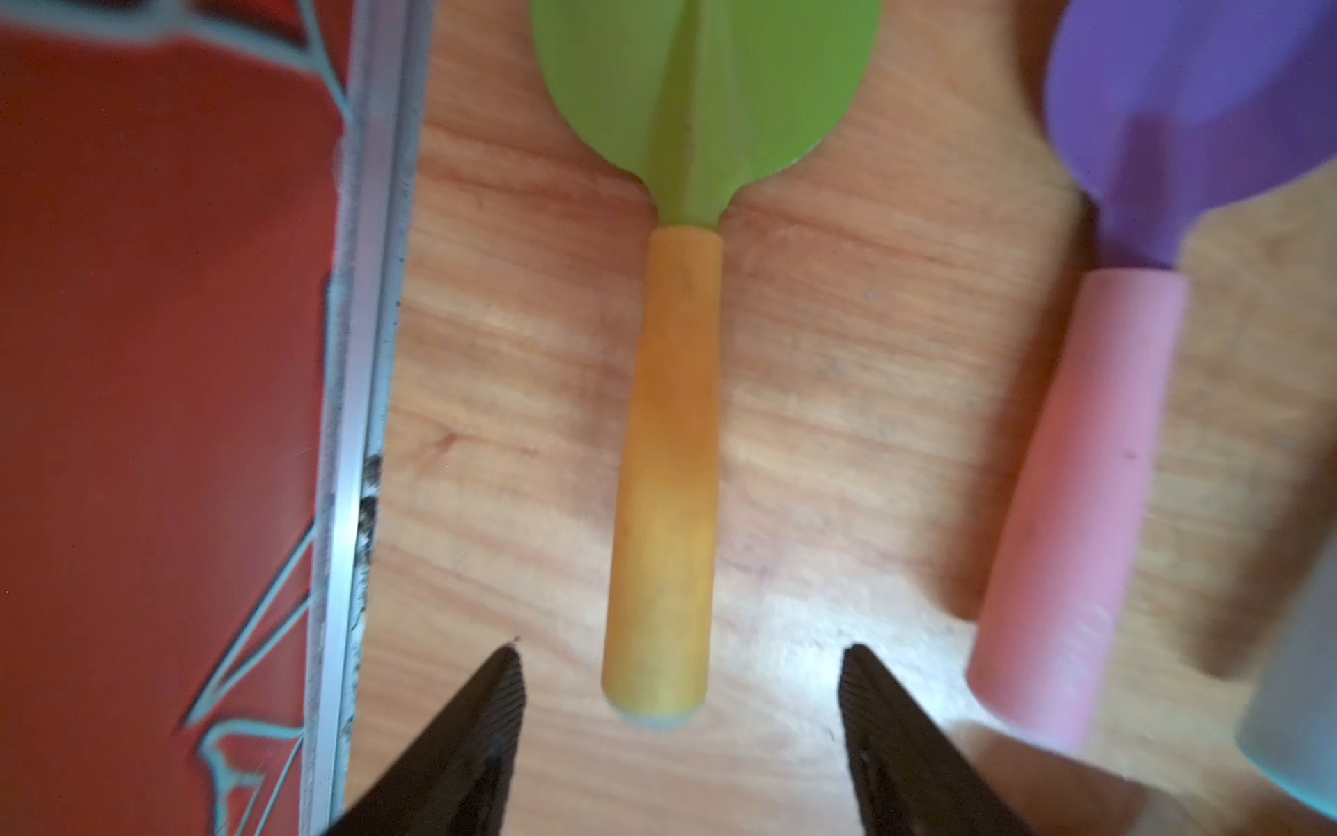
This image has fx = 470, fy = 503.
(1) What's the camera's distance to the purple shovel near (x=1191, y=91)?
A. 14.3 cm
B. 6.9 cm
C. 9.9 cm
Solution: C.
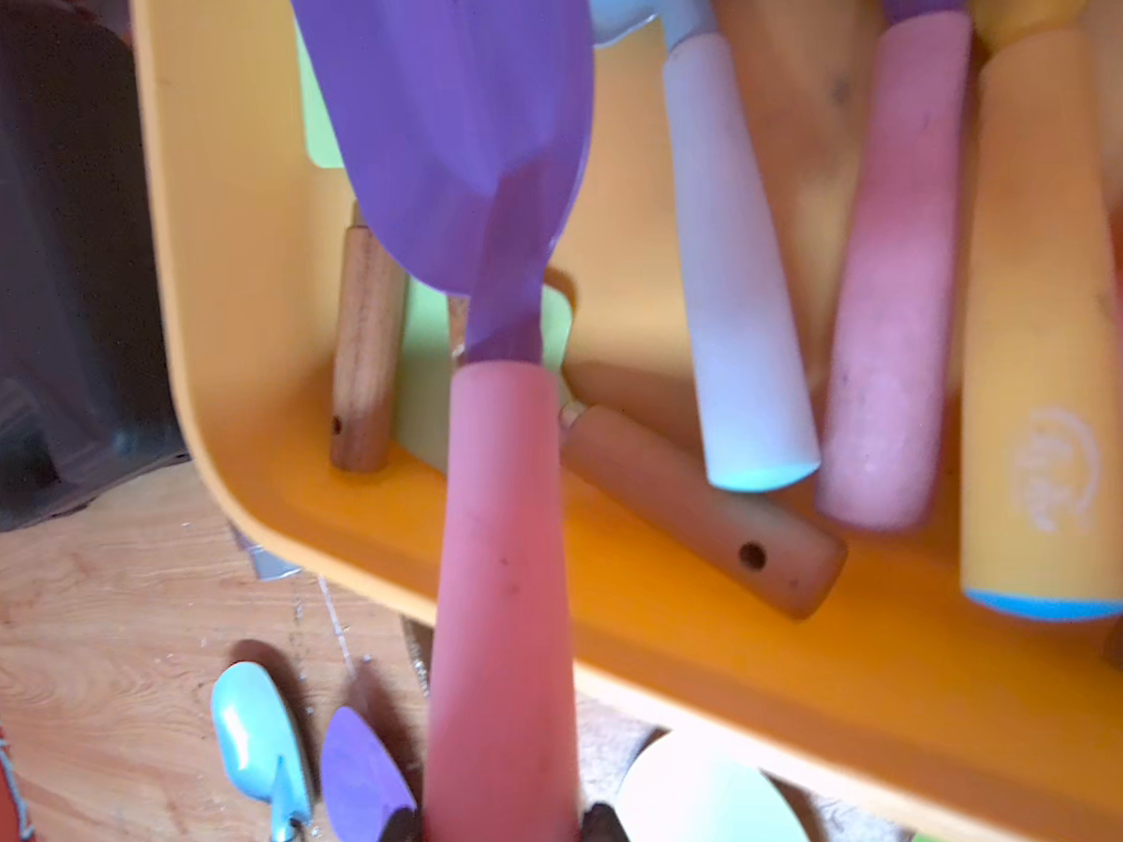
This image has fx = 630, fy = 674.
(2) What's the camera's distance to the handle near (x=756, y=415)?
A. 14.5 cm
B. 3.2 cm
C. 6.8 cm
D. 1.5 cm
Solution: A.
